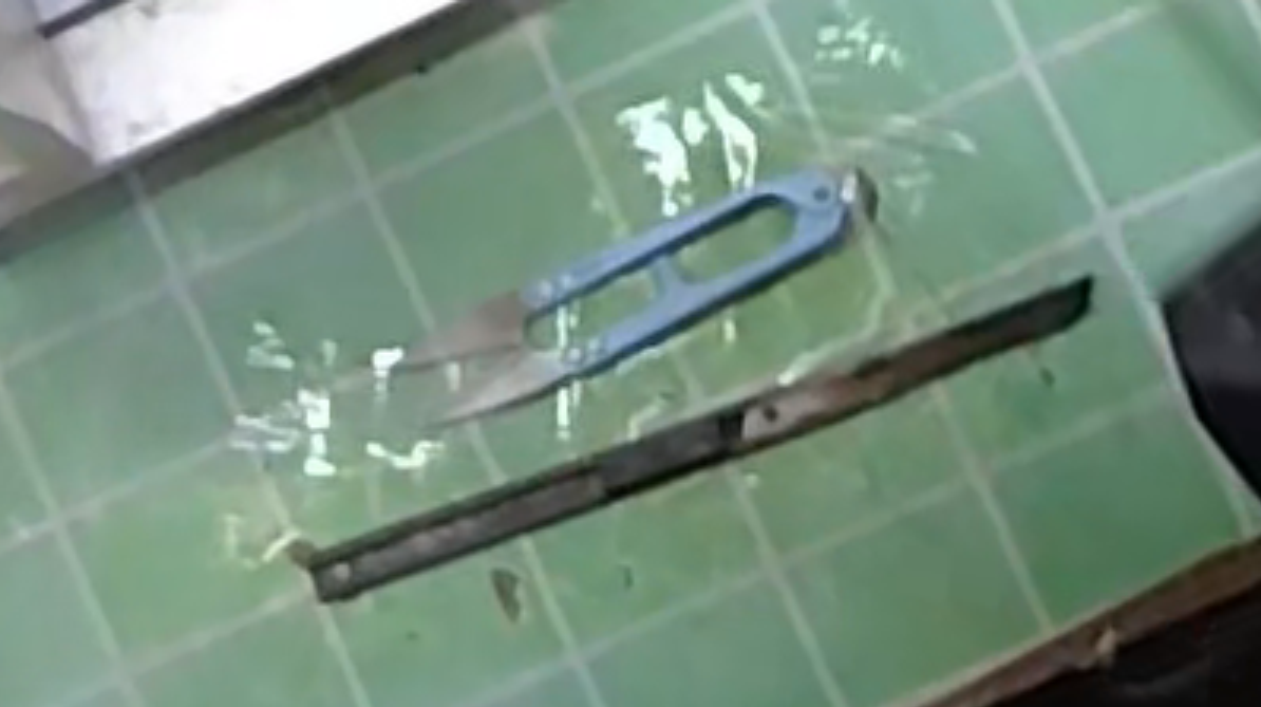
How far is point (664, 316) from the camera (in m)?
0.43
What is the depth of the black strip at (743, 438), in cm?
44.0
